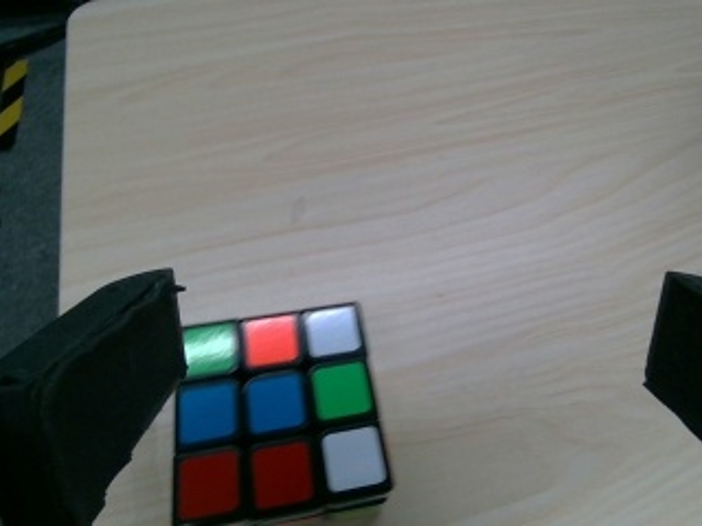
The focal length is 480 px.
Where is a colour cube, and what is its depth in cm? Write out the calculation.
Pixel: (281, 446)
Edge pixels: (177, 431), (377, 403)
Size in pixels = √((377 − 177)² + (431 − 403)²) = 202 px
True size ≈ 5.5 cm
Depth = focal length × true size / size in pixels = 480 × 5.5 / 202 = 13.1 cm
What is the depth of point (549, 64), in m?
0.315
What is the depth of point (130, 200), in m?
0.241
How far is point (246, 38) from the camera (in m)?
0.317
